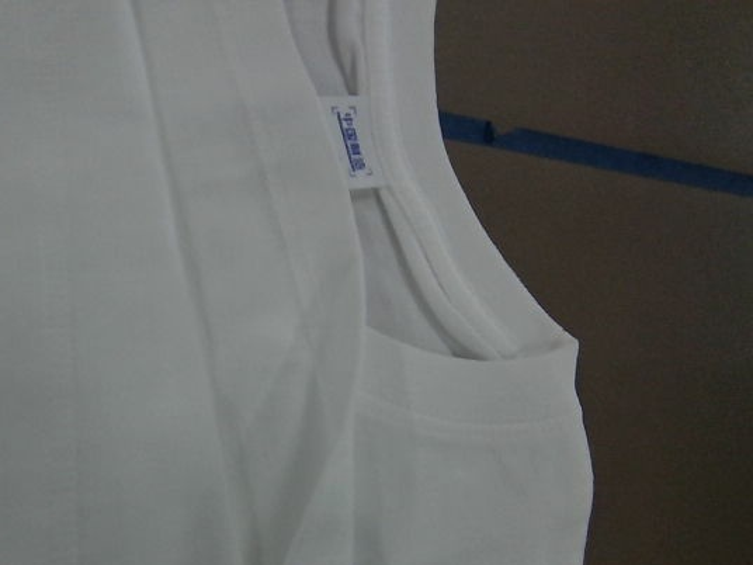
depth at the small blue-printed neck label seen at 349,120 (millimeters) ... 208
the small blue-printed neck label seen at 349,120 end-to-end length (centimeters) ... 3
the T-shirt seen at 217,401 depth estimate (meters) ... 0.18
